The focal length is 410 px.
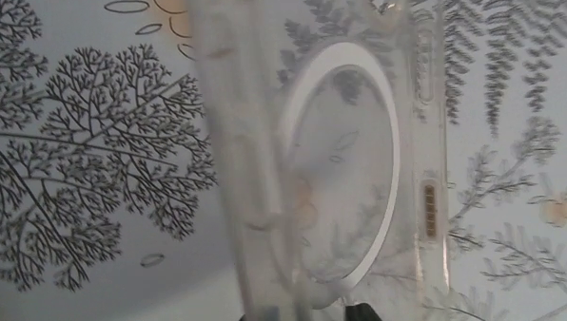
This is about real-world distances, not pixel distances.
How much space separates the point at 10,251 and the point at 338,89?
0.09 metres

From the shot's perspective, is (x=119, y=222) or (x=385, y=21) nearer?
(x=119, y=222)

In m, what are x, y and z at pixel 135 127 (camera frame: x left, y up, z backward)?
(0.037, 0.008, -0.105)

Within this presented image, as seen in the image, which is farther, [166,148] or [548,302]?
[548,302]

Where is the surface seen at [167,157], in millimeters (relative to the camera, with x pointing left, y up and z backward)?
(29, 1, -107)

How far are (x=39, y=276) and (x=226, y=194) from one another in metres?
0.05

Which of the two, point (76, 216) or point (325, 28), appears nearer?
point (76, 216)

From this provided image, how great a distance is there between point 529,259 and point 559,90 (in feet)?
0.21

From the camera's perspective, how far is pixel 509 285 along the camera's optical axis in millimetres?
143

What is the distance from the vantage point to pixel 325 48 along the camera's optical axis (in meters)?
0.12

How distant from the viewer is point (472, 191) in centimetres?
13.8

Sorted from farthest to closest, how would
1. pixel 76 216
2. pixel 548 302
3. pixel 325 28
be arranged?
pixel 548 302
pixel 325 28
pixel 76 216

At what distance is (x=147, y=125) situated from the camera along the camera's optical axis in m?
0.10

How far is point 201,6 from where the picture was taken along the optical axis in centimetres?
11.0

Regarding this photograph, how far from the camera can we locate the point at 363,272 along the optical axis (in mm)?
124

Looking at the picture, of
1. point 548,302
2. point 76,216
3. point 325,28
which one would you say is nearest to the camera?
point 76,216

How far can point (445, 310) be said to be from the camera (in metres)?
0.13

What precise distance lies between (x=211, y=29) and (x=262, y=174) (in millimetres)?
41

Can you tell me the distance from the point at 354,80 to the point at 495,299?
3.66 inches

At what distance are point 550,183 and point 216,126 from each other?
0.413ft

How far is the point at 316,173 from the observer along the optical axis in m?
0.12

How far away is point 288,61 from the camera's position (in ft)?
0.39

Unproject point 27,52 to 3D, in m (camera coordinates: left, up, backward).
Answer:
(0.059, 0.025, -0.098)
